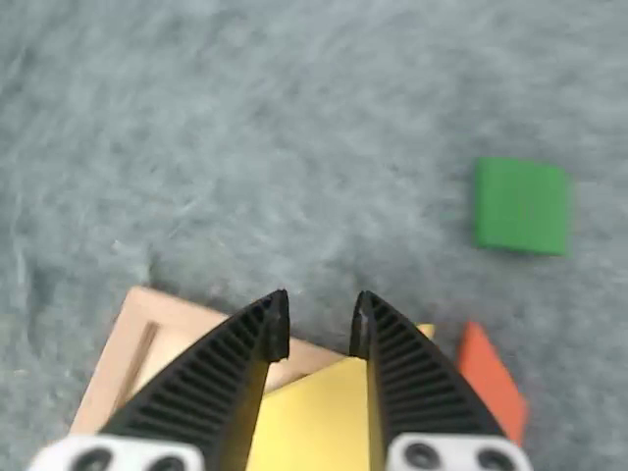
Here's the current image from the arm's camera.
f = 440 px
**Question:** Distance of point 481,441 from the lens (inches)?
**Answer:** Approximately 3.0 in

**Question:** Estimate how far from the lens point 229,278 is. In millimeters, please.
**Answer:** Approximately 164 mm

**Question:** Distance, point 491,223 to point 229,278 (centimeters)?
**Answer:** Approximately 10.2 cm

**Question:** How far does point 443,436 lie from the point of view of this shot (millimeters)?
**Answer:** Approximately 78 mm

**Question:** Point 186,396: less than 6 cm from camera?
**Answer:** No

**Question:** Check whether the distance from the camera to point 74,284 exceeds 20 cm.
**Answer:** No

